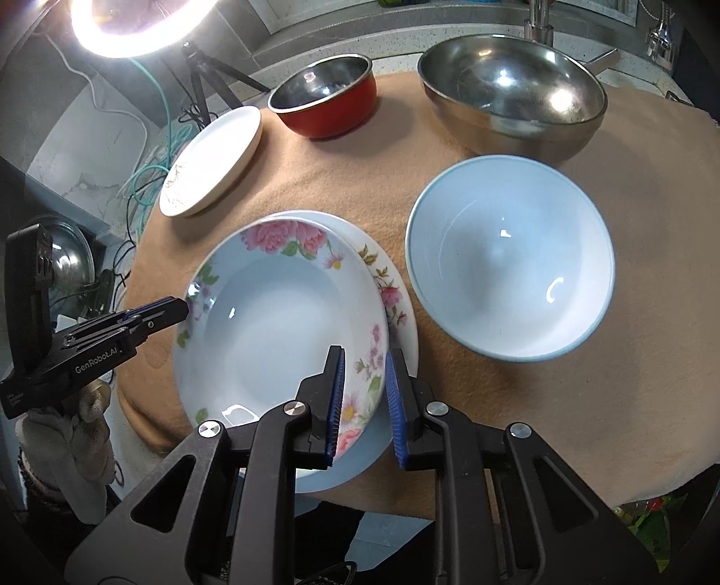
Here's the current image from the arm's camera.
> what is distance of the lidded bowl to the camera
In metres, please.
No lidded bowl visible.
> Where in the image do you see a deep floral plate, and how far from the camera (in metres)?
(x=279, y=315), 0.196 m
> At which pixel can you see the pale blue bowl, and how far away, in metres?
(x=508, y=256), 0.156 m
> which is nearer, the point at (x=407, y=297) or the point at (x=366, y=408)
The point at (x=366, y=408).
